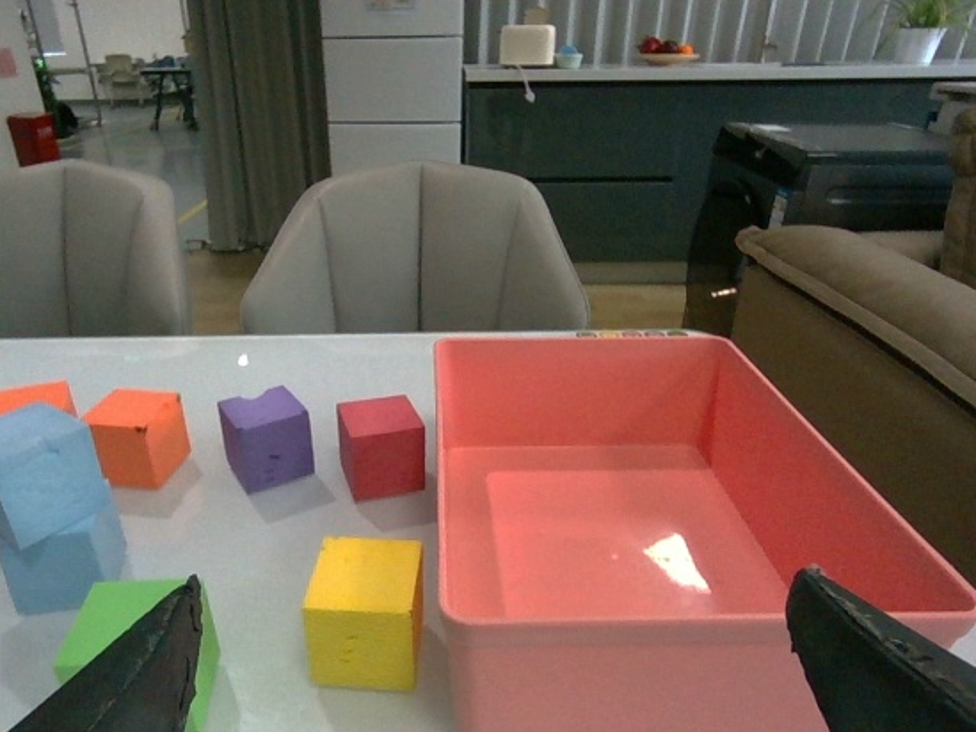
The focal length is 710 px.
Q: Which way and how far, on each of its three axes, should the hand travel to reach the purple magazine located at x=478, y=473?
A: no purple magazine in view
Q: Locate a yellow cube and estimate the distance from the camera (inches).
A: x=367, y=610, 15 inches
